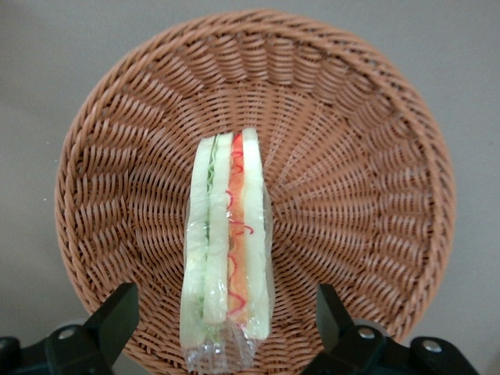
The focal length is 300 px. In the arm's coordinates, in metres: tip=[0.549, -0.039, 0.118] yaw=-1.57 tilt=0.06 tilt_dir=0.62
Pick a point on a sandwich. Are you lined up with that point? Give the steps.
Sandwich: pixel (228, 250)
Spot straight below the gripper: (229, 288)
Error right in the image ~ -0.001 m
Error up in the image ~ 0.018 m
Image right, in the arm's axes = (cos(yaw), sin(yaw)) = (cos(-1.57), sin(-1.57)) = (0.001, -1.000)
Image up, in the arm's axes = (-sin(yaw), cos(yaw)) = (1.000, 0.001)
Move = error right * image right + error up * image up = -0.001 * (0.001, -1.000) + 0.018 * (1.000, 0.001) = (0.018, 0.001) m
Goal = tip + move = (0.549, -0.039) + (0.018, 0.001) = (0.567, -0.038) m
Distance to move = sqrt(0.018**2 + 0.001**2) = 0.018 m
Lined up (within 0.02 m)? 0.018 < 0.02, so yes
